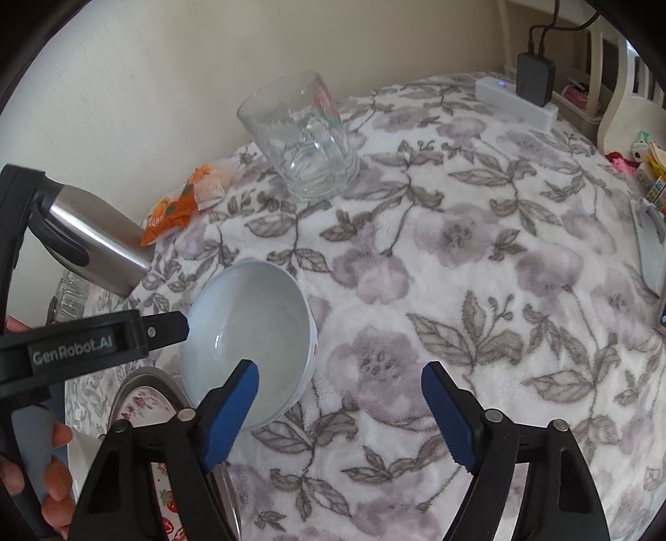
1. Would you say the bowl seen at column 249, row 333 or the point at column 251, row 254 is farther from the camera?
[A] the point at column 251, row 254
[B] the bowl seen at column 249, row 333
[A] the point at column 251, row 254
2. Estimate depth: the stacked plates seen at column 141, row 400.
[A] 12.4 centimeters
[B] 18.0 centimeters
[B] 18.0 centimeters
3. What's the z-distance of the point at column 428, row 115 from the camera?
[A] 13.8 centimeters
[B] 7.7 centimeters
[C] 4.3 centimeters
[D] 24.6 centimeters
[D] 24.6 centimeters
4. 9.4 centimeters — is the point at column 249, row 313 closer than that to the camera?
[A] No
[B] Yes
[A] No
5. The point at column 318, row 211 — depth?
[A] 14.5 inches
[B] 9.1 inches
[B] 9.1 inches
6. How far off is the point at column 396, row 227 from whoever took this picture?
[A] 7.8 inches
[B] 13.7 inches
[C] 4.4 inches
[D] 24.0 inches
[A] 7.8 inches
